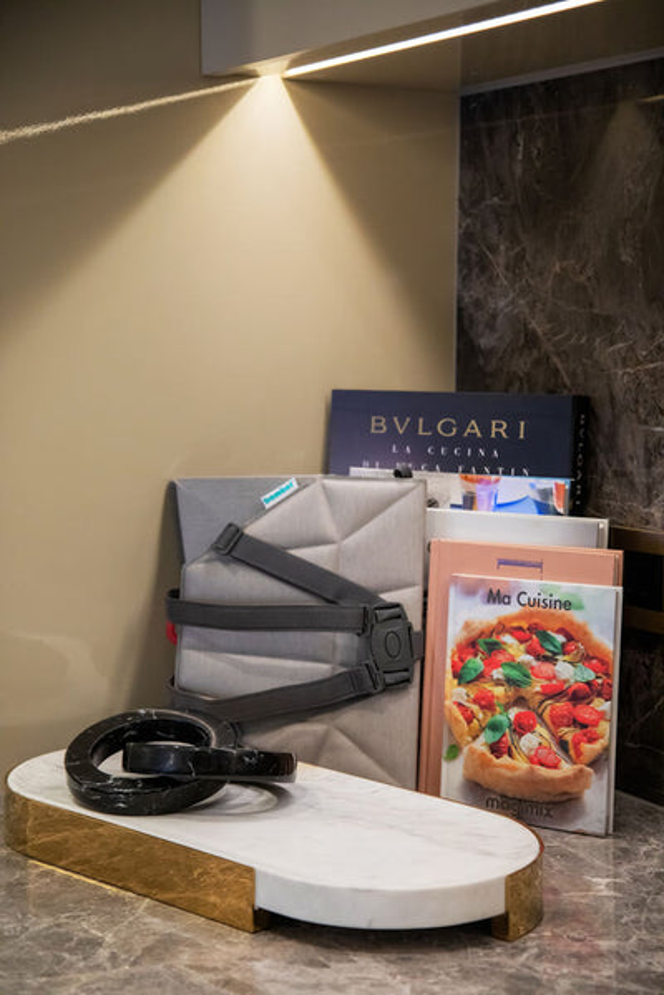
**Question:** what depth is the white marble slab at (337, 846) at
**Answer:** about 170.7 centimeters

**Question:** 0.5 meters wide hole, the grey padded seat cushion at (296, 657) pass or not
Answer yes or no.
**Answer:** yes

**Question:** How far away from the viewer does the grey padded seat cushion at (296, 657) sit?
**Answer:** about 196.7 centimeters

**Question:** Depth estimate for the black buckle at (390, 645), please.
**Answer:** about 194.6 centimeters

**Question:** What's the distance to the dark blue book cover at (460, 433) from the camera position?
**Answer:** about 211.6 centimeters

